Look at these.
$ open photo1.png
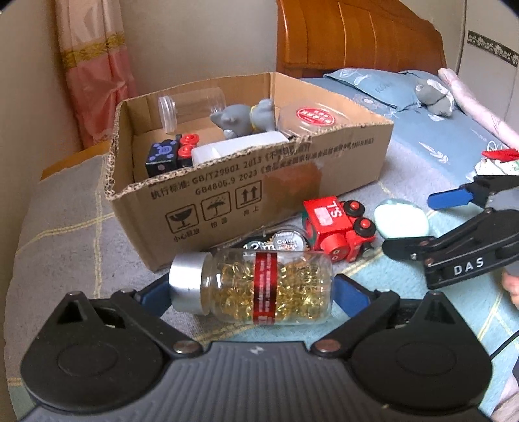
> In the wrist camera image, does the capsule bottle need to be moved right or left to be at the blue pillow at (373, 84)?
Right.
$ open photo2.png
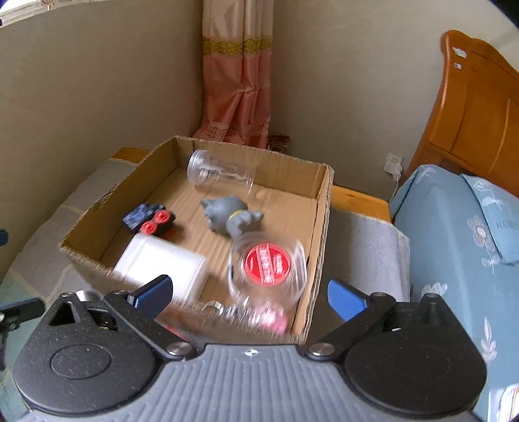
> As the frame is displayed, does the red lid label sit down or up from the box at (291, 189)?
Down.
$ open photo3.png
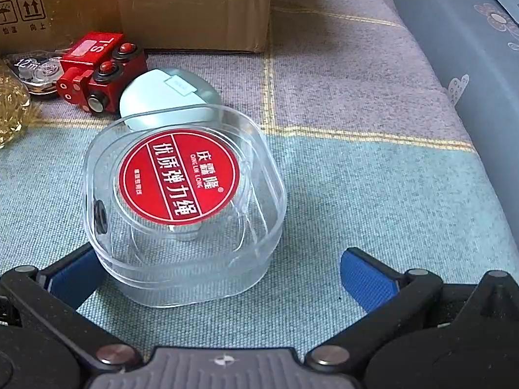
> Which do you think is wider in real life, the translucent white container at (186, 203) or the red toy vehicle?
The translucent white container.
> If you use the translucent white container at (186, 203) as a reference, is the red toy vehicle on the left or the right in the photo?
Left.
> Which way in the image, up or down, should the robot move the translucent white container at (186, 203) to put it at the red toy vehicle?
Up.
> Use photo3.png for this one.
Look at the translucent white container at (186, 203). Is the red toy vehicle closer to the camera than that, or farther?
Farther.
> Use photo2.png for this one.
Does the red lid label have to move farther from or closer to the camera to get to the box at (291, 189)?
Farther.
